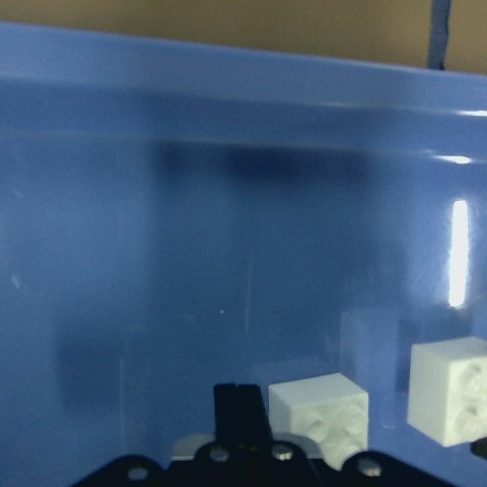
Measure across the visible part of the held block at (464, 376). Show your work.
Actual size ~ 4.4 cm
Edge pixels: (460, 443), (467, 337)
Size in the image = sqrt((467 - 460)**2 + (443 - 337)**2) = 106 px
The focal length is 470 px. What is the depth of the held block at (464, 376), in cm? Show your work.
Depth = focal length * actual size / size in the image = 470 * 4.4 / 106 = 19.5 cm
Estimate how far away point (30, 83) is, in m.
0.122
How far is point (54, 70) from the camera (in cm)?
12.1
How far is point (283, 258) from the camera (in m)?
0.178
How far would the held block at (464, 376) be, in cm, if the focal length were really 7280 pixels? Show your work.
Depth = focal length * actual size / size in the image = 7280 * 4.4 / 106 = 302.2 cm
